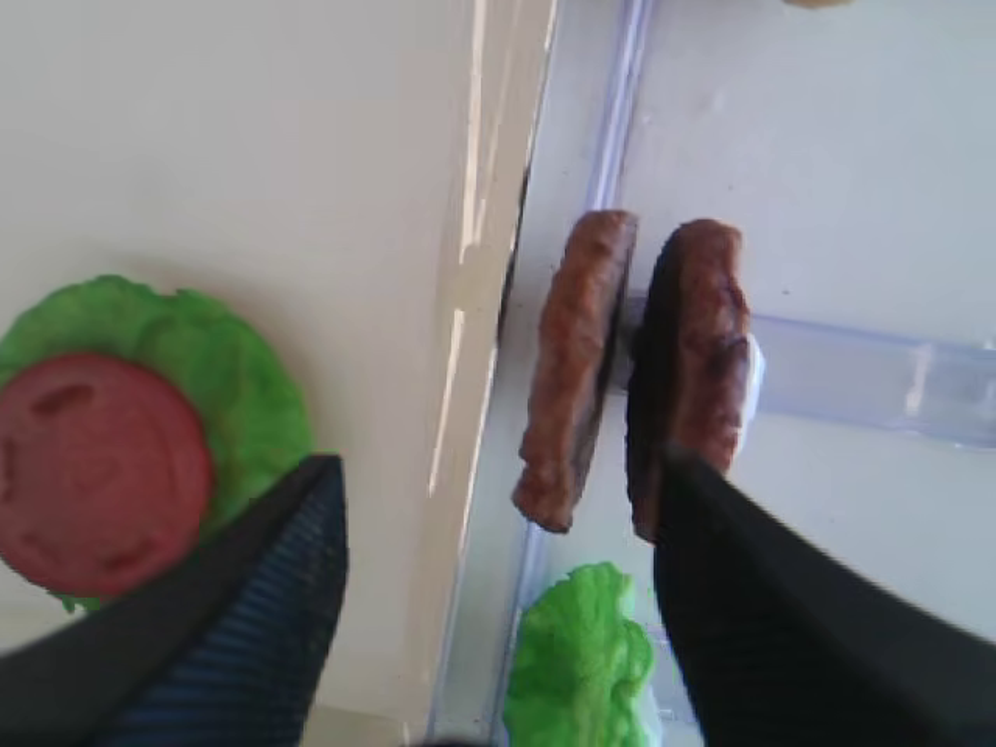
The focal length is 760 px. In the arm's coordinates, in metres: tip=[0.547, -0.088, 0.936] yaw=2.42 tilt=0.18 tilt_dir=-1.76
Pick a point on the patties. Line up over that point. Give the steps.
Patties: pixel (571, 366)
Going straight down, the gripper lands at: (522, 397)
Error right in the image ≈ 0.012 m
Error up in the image ≈ 0.009 m
Image right, in the arm's axes = (cos(yaw), sin(yaw)) = (cos(2.42), sin(2.42)) = (-0.751, 0.661)
Image up, in the arm's axes = (-sin(yaw), cos(yaw)) = (-0.661, -0.751)
Move = error right * image right + error up * image up = 0.012 * (-0.751, 0.661) + 0.009 * (-0.661, -0.751) = (-0.015, 0.001) m
Target = tip + move = (0.547, -0.088) + (-0.015, 0.001) = (0.532, -0.087) m
Distance to move = sqrt((-0.015)^2 + 0.001^2) = 0.015 m
Lined up to begin with (within 0.02 m)? 0.015 < 0.02, so yes
